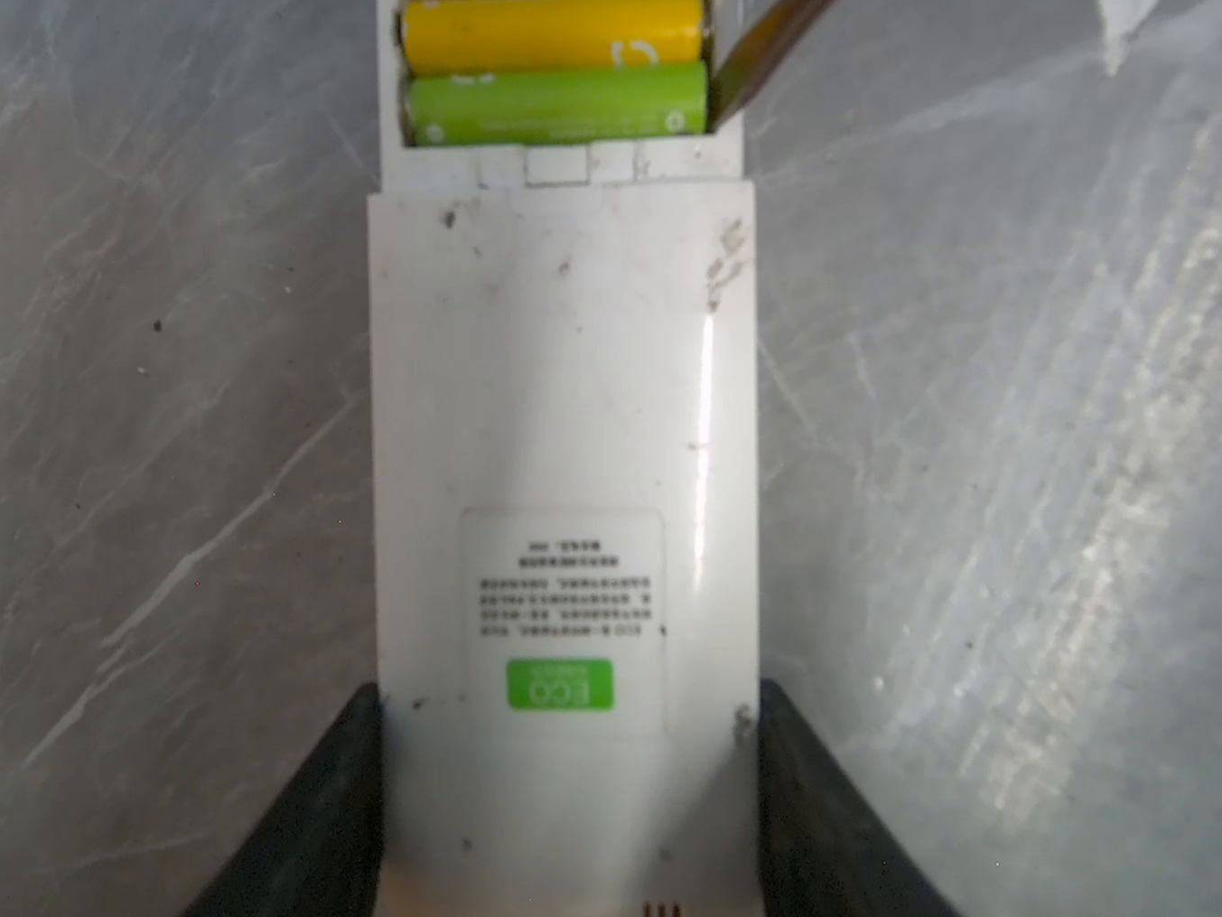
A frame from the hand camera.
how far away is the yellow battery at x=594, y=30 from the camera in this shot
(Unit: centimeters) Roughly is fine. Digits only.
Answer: 8
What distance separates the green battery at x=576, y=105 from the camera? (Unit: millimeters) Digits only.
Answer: 84
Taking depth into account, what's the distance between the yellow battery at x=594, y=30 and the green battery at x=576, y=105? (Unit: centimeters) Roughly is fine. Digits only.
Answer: 1
